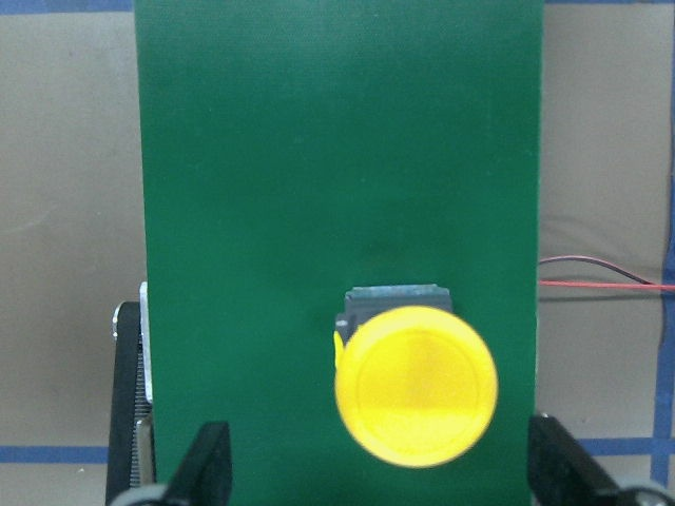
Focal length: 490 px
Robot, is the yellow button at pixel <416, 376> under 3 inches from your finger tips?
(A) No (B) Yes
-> B
